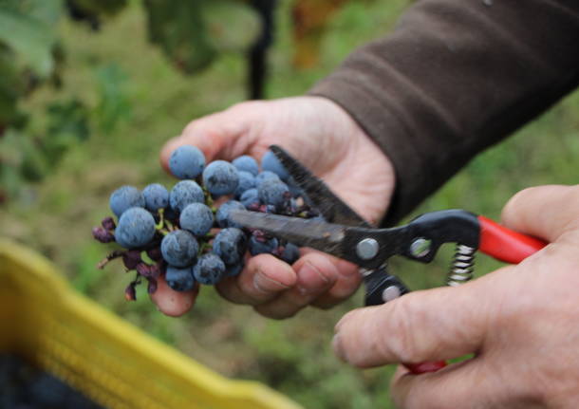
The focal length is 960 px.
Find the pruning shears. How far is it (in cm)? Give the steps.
Location: (387, 242)
Endpoints: (236, 211), (541, 248)
Size in the image = sqrt((541 - 236)**2 + (248 - 211)**2) = 307 px
Real size ~ 13.1 cm
Distance from the camera = focal length * real size / size in the image = 960 * 13.1 / 307 = 41.0 cm
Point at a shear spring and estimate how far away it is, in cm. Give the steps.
Location: (461, 266)
Endpoints: (454, 286), (468, 246)
Size in the image = sqrt((468 - 454)**2 + (286 - 246)**2) = 42 px
Real size ~ 1.8 cm
Distance from the camera = focal length * real size / size in the image = 960 * 1.8 / 42 = 41.1 cm
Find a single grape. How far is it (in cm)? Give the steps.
Location: (135, 228)
Endpoints: (122, 246), (147, 212)
Size in the image = sqrt((147 - 122)**2 + (246 - 212)**2) = 42 px
Real size ~ 1.8 cm
Distance from the camera = focal length * real size / size in the image = 960 * 1.8 / 42 = 41.1 cm
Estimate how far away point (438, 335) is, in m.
0.38
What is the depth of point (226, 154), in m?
0.50
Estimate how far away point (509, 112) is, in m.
0.56
